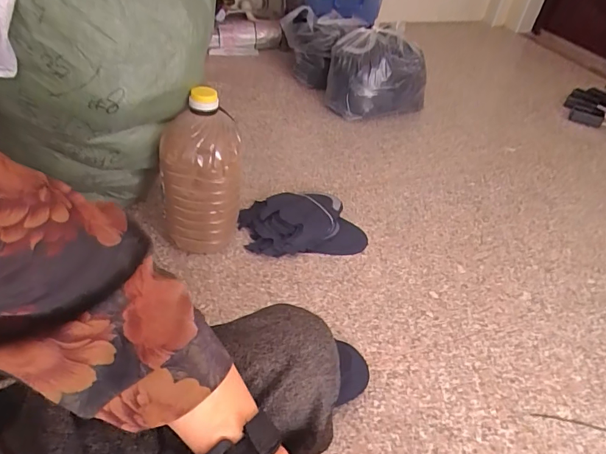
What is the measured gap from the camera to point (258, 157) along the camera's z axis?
1254 mm

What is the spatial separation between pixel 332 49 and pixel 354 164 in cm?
38.9

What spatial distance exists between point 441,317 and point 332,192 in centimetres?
45.3

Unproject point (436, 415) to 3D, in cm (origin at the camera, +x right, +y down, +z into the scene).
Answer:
(26.1, 36.9, 81.5)

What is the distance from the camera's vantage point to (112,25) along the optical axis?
30.04 inches

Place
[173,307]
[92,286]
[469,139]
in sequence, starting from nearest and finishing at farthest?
1. [92,286]
2. [173,307]
3. [469,139]

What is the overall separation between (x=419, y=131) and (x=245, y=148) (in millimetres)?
611

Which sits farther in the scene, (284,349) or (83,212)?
(284,349)

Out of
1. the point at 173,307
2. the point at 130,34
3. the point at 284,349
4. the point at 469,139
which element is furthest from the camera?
the point at 469,139

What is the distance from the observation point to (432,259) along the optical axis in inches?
43.21

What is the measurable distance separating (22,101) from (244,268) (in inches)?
23.14

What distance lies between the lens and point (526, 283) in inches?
42.15

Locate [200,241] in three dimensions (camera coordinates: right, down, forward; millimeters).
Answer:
(-249, 35, 1008)

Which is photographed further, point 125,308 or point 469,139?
point 469,139

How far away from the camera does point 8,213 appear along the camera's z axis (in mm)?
212

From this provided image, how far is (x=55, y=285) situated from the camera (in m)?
0.239

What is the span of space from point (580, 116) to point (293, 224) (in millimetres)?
1348

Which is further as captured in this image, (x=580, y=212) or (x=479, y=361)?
(x=580, y=212)

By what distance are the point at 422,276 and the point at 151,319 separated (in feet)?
2.853

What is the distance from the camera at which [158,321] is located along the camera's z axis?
277mm

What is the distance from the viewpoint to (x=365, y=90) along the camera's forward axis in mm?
1326

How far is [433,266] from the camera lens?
107.2 centimetres

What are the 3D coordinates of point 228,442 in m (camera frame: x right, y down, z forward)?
(-0.048, 0.139, 0.267)
